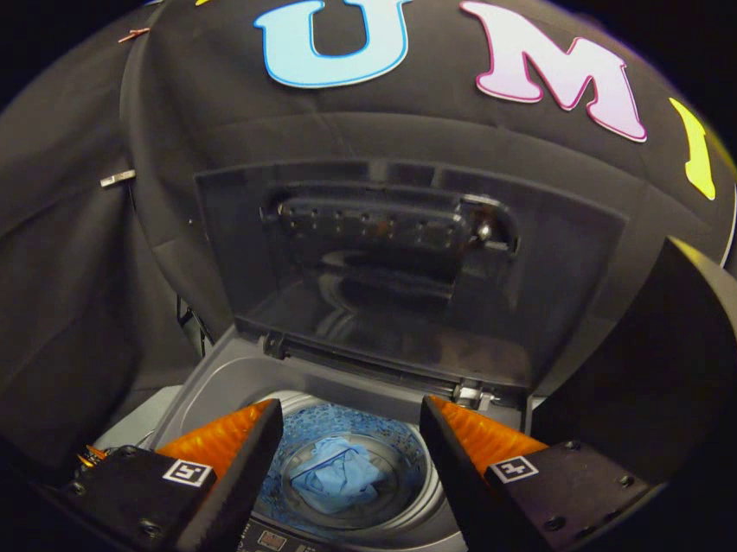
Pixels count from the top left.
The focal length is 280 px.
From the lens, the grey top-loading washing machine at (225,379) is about 26.3 cm away.
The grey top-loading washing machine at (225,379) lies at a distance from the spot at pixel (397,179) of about 28.2 cm.
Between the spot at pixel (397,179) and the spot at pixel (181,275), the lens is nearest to the spot at pixel (397,179).
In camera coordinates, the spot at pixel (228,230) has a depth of 25.2 cm.
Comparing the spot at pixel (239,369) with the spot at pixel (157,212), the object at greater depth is the spot at pixel (157,212).
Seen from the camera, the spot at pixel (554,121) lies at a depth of 32.7 cm.
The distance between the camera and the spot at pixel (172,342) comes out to 92.3 cm.
